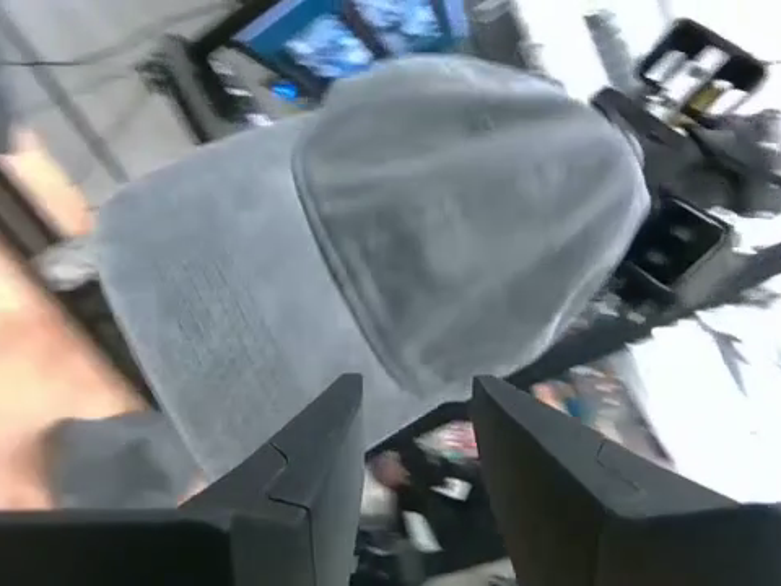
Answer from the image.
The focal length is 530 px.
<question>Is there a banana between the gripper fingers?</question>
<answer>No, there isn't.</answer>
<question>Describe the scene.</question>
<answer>A soft grey fabric item, which looks like a knit hat with a folded cuff, fills the middle of the view in front of a dark two-fingered gripper. The tilted, blurry background shows a cluttered indoor space with a lit screen at the top, dark equipment on the right and a tan surface on the left.</answer>
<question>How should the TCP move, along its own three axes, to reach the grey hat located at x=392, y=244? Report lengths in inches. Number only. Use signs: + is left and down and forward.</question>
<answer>[0.0, -0.4, 3.1]</answer>
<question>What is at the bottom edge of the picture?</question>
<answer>Those are the dark fingers of a gripper.</answer>
